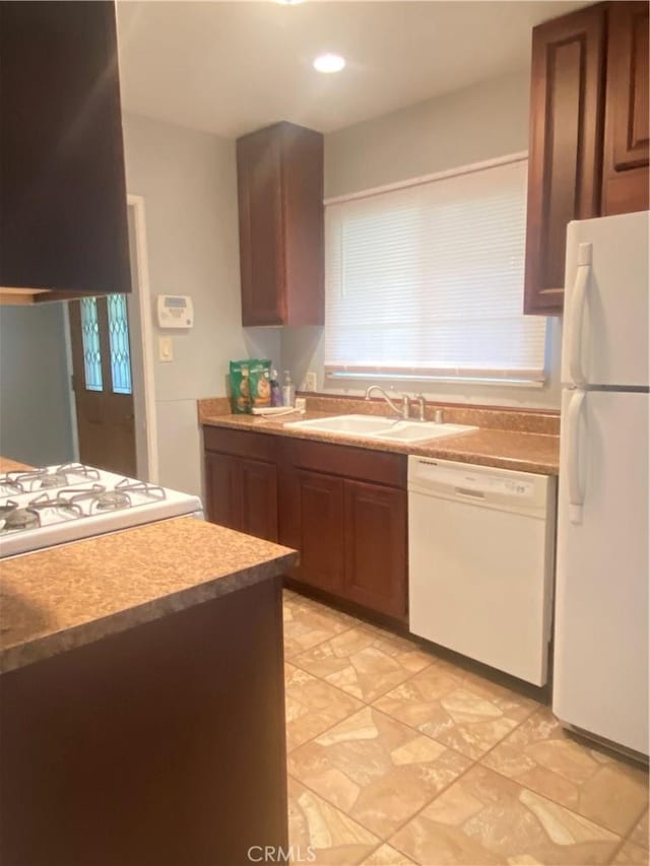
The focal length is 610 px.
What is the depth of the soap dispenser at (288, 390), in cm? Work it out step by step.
Edges: (288, 370), (288, 407)
Real size ~ 22.1 cm
Apparent size = 407 - 370 = 37 px
Depth = focal length * real size / apparent size = 610 * 22.1 / 37 = 364.4 cm
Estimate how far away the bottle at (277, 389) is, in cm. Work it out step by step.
Edges: (275, 369), (277, 407)
Real size ~ 22.5 cm
Apparent size = sqrt((277 - 275)**2 + (407 - 369)**2) = 38 px
Depth = focal length * real size / apparent size = 610 * 22.5 / 38 = 361.2 cm
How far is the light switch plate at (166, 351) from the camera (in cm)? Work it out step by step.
Edges: (165, 337), (166, 362)
Real size ~ 14.0 cm
Apparent size = sqrt((166 - 165)**2 + (362 - 337)**2) = 25 px
Depth = focal length * real size / apparent size = 610 * 14.0 / 25 = 341.6 cm
